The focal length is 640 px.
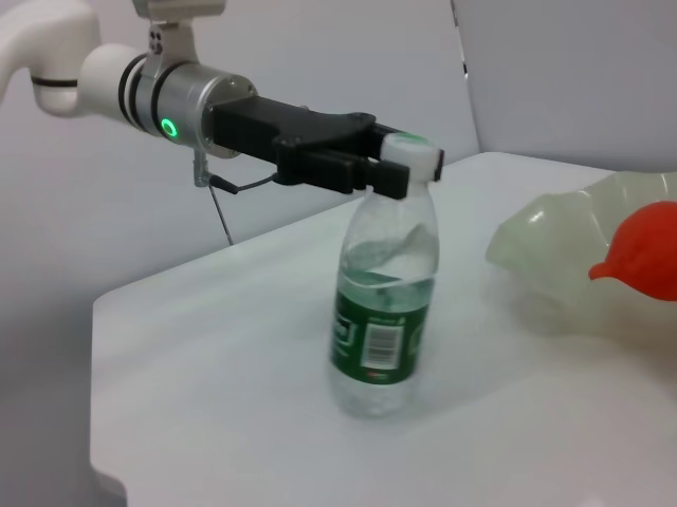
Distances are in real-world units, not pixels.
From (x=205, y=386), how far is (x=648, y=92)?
53.1 centimetres

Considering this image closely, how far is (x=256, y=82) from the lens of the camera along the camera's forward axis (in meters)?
0.834

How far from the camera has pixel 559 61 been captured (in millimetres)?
769

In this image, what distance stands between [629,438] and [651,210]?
0.556 feet

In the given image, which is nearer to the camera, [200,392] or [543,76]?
[200,392]

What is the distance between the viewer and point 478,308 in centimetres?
52.4

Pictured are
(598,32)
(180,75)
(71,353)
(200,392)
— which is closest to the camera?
(180,75)

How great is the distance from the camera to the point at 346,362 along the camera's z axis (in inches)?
15.88

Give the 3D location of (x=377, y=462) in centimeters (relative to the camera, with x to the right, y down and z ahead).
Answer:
(1.9, 12.3, 38.1)

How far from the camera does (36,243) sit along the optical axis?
0.778 meters

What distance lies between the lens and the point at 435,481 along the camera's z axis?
0.354 m

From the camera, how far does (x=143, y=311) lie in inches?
28.54

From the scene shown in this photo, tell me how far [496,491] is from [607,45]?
53.9 cm

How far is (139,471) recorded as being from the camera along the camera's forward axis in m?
0.436

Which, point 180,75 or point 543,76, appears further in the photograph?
point 543,76

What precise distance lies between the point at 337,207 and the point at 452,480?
1.952ft

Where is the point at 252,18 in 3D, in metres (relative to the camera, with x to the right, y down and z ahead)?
(-0.117, -0.297, 0.808)

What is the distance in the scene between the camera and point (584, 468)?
335 mm

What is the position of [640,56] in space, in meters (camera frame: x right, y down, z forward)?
(0.301, -0.204, 0.662)

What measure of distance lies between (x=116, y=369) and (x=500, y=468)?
38.5cm

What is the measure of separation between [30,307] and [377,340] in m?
0.578

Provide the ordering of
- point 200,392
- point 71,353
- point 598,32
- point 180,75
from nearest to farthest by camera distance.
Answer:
point 180,75 < point 200,392 < point 598,32 < point 71,353

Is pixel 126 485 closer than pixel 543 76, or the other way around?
pixel 126 485
